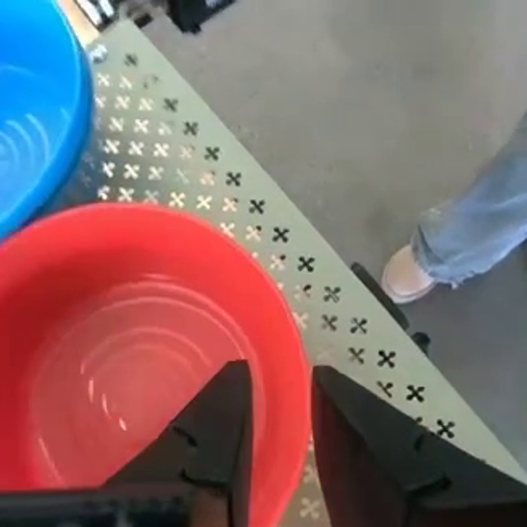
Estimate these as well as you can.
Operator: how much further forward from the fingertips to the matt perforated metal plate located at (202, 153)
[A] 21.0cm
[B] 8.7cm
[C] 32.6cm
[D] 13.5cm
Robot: [D] 13.5cm
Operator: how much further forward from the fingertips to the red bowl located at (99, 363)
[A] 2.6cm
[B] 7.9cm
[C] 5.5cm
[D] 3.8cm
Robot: [B] 7.9cm
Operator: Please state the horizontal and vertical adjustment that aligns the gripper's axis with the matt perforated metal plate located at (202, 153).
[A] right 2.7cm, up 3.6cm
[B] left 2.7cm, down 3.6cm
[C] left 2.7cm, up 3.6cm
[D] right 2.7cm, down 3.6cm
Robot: [C] left 2.7cm, up 3.6cm
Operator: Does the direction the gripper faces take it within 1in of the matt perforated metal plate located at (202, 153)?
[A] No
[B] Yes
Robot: [A] No
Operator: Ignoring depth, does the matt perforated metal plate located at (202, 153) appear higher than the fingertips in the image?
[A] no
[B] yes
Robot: [B] yes
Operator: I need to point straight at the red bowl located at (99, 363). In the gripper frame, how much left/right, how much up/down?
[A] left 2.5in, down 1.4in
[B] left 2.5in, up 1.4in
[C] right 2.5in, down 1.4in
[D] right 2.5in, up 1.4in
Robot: [A] left 2.5in, down 1.4in
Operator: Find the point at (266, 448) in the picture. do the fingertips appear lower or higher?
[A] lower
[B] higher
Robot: [B] higher
